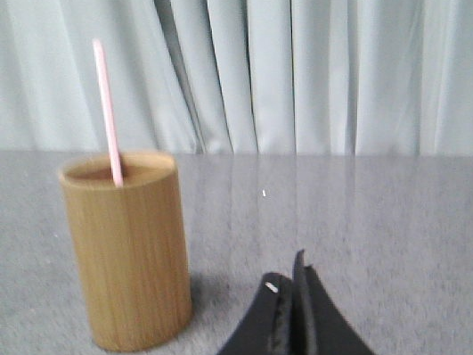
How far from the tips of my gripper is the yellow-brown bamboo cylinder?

roughly 21.5 cm

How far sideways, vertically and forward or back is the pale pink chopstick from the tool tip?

14.4 cm to the left; 0.1 cm up; 25.1 cm forward

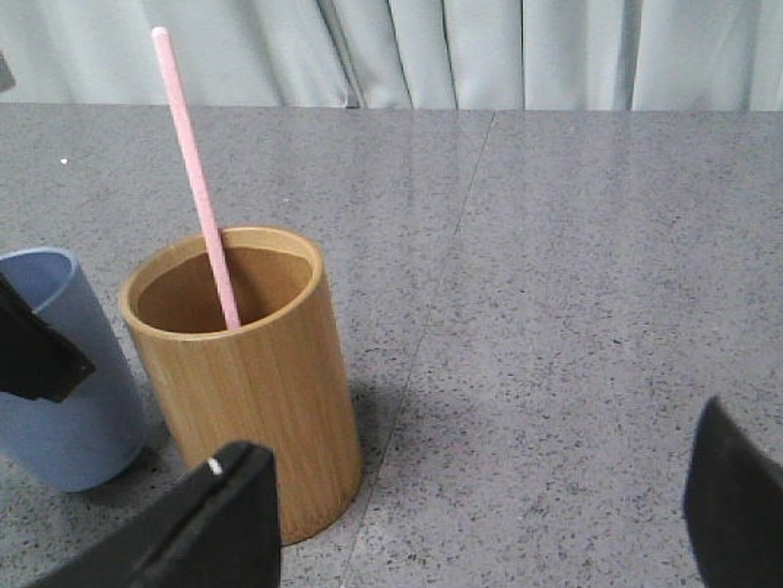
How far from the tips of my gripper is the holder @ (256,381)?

roughly 18.7 cm

